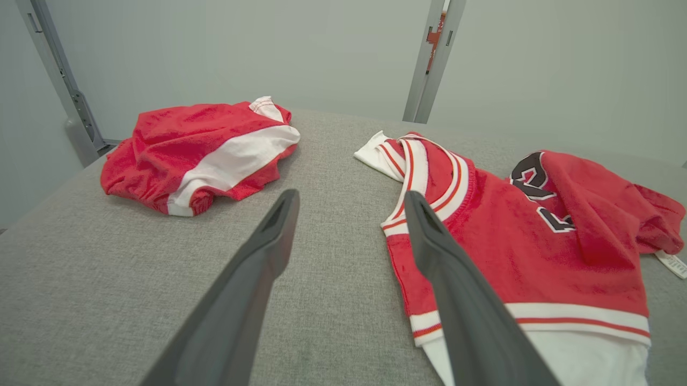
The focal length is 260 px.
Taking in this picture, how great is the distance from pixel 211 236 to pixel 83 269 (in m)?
0.09

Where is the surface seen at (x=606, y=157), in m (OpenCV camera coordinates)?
(0.462, -0.048, 0.440)

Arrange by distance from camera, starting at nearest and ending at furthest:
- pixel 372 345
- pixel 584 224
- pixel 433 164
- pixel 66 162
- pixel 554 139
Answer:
pixel 372 345 → pixel 584 224 → pixel 433 164 → pixel 66 162 → pixel 554 139

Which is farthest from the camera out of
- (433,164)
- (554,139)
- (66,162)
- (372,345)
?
(554,139)

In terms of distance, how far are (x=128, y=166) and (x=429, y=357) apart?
0.29 m

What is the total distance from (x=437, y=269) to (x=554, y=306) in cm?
15.9

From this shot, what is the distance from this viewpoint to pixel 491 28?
628 millimetres

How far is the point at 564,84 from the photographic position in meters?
0.70

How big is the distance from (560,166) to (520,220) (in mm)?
70

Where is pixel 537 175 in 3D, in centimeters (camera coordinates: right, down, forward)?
(19.7, -1.0, 26.1)

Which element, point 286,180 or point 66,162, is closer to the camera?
point 286,180

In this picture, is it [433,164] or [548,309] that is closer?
[548,309]

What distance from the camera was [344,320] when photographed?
0.17 metres

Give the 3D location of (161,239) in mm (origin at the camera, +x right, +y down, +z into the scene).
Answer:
(-145, 44, 206)

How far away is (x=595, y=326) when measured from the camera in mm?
156

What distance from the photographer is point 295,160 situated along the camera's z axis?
304mm

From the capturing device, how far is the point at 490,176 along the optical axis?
25.1 centimetres

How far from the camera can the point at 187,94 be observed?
73.2cm

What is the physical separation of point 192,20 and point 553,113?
100.9cm

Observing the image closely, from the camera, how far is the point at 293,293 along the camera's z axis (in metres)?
0.18

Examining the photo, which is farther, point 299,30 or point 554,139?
point 554,139

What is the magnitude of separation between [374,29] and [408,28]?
3.29 inches

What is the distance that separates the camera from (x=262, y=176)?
24.9 cm
